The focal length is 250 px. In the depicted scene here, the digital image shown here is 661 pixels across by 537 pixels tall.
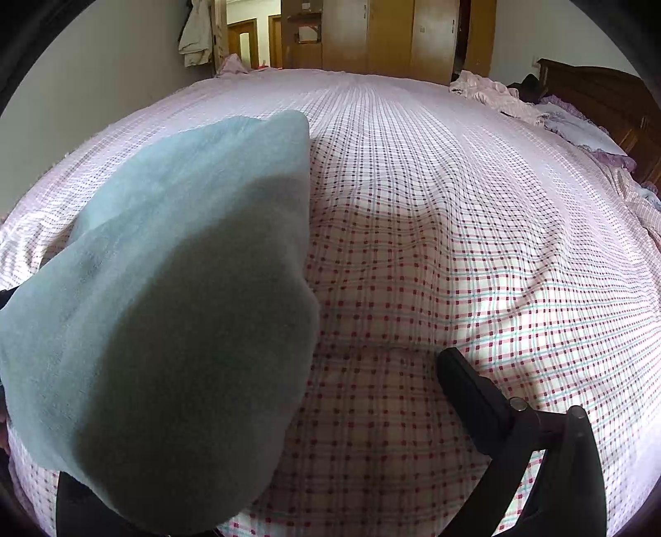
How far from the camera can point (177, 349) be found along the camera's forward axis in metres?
0.05

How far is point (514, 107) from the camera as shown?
67.5cm

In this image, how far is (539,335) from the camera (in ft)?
0.29

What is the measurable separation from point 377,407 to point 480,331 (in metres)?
0.06

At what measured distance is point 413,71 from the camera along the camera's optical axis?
77.07 inches

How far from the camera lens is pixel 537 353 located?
0.08 meters

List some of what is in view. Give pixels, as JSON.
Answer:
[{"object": "pants", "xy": [165, 310]}]

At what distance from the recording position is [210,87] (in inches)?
25.05

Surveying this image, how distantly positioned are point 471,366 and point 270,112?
35.6 centimetres

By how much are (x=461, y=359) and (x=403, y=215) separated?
0.09m

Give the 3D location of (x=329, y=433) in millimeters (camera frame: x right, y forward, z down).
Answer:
(0, 71, 49)

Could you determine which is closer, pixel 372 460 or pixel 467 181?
pixel 372 460

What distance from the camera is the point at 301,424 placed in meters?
0.07

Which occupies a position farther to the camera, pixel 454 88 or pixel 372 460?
pixel 454 88

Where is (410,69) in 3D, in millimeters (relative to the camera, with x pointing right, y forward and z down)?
(868, 1952, -2257)

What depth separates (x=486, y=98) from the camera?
0.74 metres

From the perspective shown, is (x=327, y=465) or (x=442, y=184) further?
(x=442, y=184)
